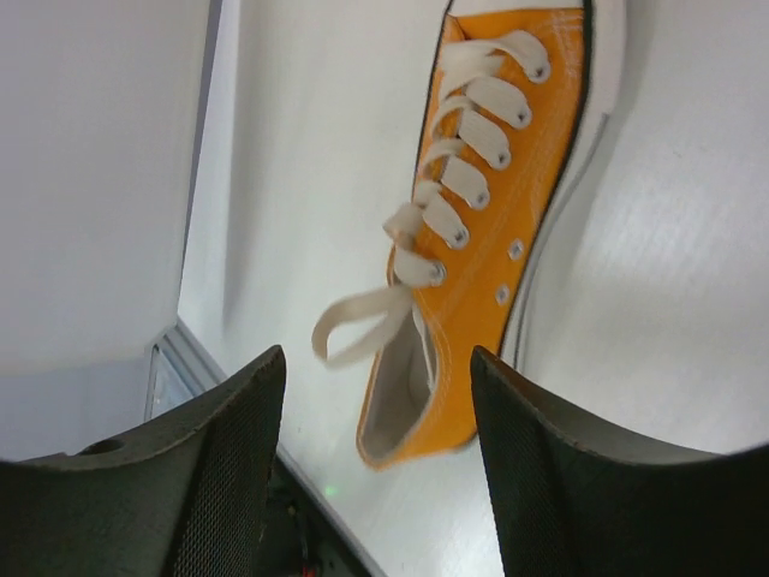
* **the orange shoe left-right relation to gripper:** Right
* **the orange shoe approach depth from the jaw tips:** 9 cm
